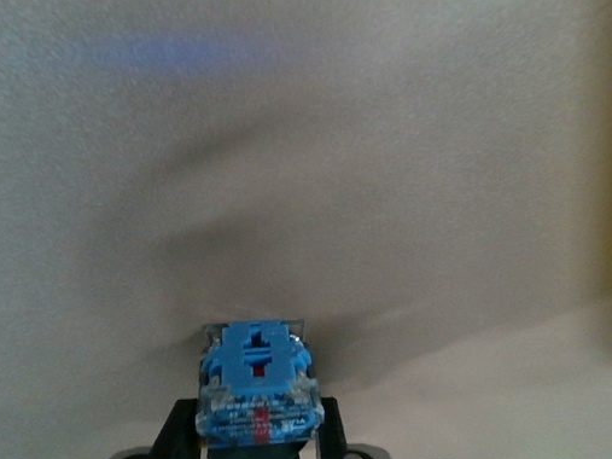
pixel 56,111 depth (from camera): 10.5 cm.
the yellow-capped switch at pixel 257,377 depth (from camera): 12.8 cm.
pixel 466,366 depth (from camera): 17.0 cm.
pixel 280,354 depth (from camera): 13.4 cm.
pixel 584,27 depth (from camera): 10.9 cm.
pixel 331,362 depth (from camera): 16.2 cm.
